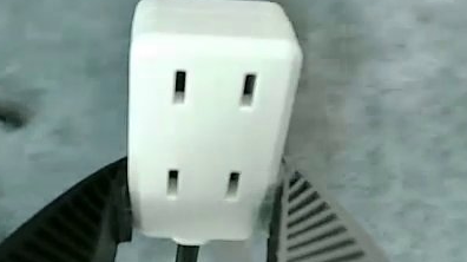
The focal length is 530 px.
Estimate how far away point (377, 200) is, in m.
0.14
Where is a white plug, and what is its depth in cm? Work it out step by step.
Pixel: (216, 61)
Opposite edges: (129, 117), (288, 126)
Size in pixels = √((288 − 129)² + (126 − 117)²) = 159 px
True size ≈ 2.9 cm
Depth = focal length × true size / size in pixels = 530 × 2.9 / 159 = 9.7 cm
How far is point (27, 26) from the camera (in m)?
0.11
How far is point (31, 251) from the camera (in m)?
0.09
